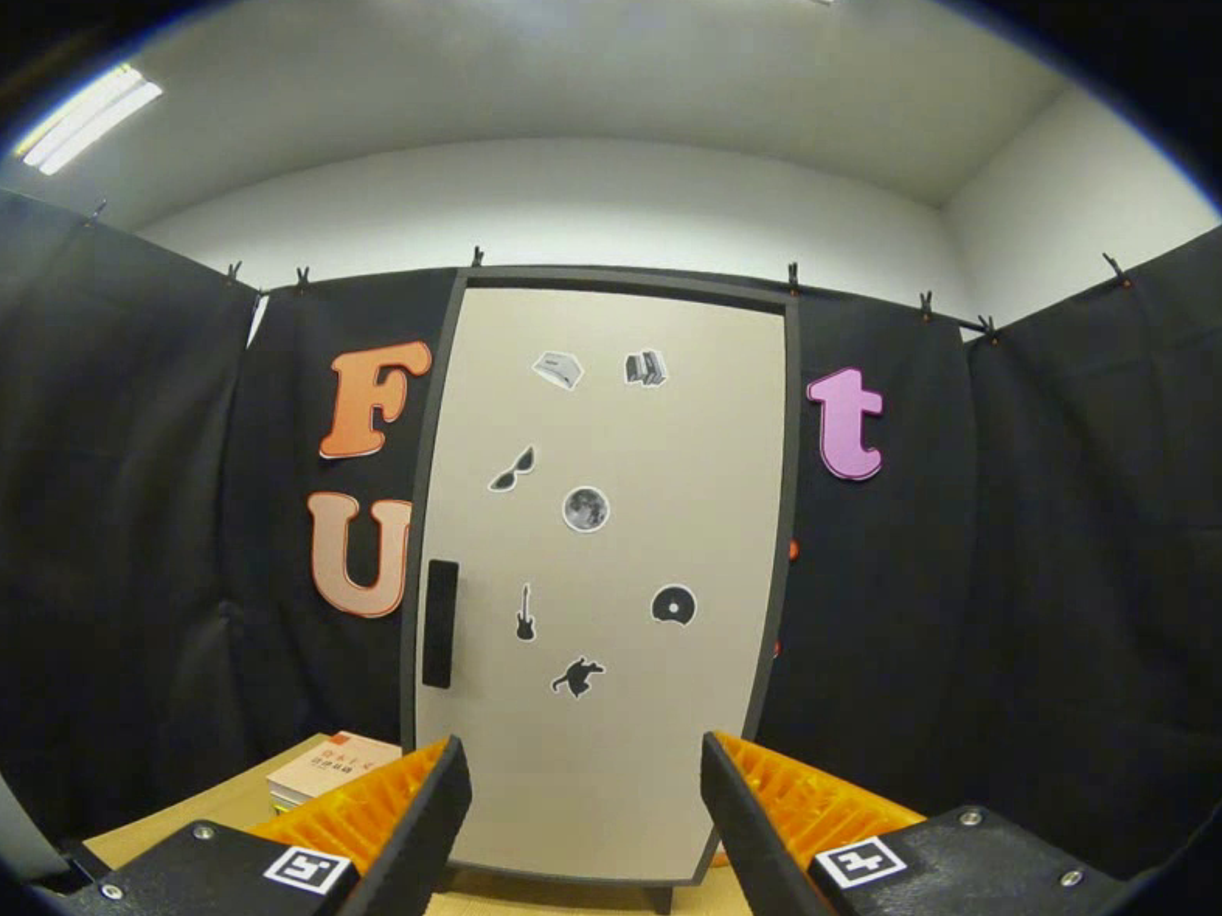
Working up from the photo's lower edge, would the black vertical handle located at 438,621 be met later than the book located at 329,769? yes
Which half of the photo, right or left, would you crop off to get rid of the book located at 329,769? left
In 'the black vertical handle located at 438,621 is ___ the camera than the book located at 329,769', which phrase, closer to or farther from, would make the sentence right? closer to
